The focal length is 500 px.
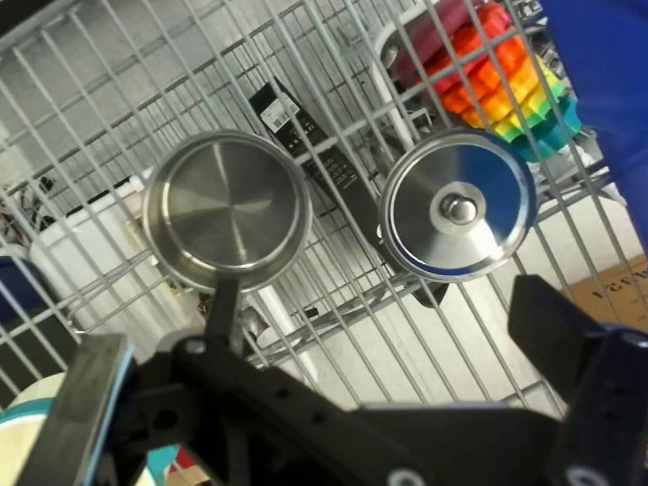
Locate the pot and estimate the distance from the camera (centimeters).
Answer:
[229,206], 31.2 centimeters

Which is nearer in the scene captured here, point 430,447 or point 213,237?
point 430,447

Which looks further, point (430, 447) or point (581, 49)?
point (581, 49)

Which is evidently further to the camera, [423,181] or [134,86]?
[134,86]

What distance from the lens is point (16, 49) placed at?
28.3 cm

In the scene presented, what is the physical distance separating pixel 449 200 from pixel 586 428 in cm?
25.4

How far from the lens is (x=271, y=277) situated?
30.7 cm

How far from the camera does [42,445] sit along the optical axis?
7.9 cm

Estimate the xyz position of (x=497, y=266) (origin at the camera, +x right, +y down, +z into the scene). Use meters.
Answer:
(0.115, 0.016, 0.339)

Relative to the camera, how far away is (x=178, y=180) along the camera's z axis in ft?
1.000

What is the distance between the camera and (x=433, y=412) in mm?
95

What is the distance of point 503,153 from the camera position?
12.65 inches

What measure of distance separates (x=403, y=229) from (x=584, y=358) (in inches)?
8.05

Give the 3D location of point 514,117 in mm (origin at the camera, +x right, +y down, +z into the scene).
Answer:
(249, -166, 673)

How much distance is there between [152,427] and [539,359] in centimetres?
10.9

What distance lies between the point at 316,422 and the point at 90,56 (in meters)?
1.020

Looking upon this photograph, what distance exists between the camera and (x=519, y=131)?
2.256 ft

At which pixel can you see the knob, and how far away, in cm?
[460,209], 32.4 cm

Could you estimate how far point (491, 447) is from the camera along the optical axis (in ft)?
0.285
